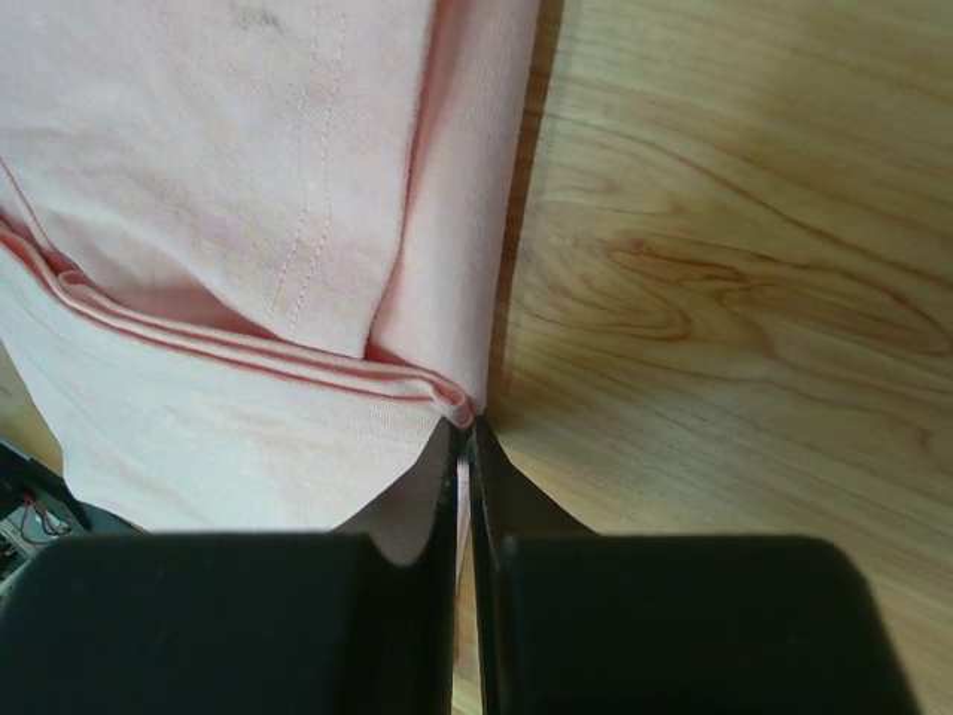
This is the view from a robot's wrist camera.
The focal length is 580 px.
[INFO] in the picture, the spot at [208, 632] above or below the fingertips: Below
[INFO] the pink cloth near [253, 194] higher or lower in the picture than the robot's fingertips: Higher
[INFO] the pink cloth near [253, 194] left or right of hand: Left
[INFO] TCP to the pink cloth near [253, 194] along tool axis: 3 cm
